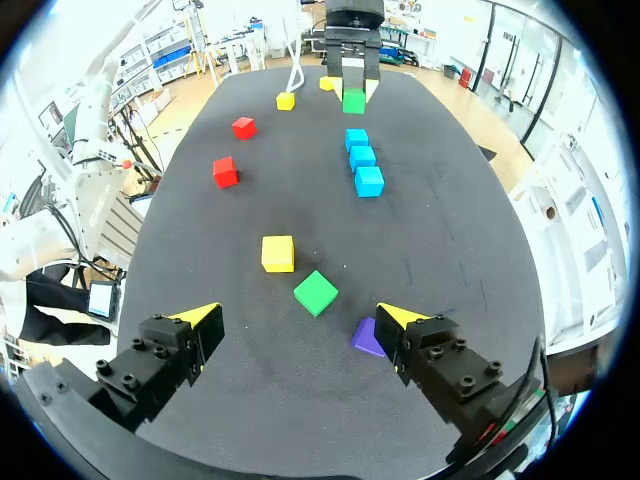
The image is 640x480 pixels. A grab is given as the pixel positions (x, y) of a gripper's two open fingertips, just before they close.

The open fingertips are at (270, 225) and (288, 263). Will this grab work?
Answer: No

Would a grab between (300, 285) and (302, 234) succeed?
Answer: No

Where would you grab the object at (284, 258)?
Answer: [[257, 259], [304, 257]]

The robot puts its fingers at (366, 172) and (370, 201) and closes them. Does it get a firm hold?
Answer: Yes

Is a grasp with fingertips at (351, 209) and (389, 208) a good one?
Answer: No

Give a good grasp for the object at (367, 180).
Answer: [[348, 186], [385, 186]]

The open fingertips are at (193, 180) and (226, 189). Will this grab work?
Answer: No

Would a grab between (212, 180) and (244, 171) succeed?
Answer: Yes

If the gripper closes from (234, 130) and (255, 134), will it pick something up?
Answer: Yes

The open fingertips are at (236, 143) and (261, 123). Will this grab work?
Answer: Yes

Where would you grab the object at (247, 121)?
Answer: [[232, 141], [260, 124]]

